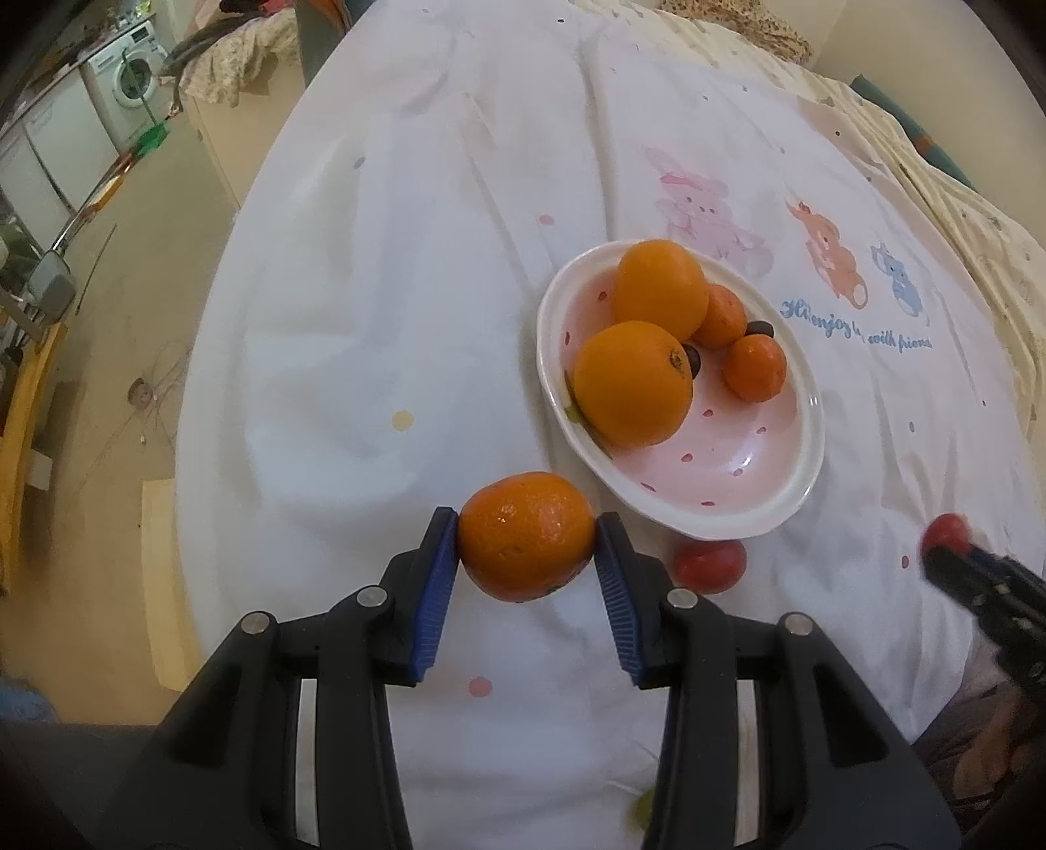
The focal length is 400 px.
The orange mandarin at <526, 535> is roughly 4.0 cm across.
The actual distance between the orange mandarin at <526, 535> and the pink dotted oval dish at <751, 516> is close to 14.7 cm.
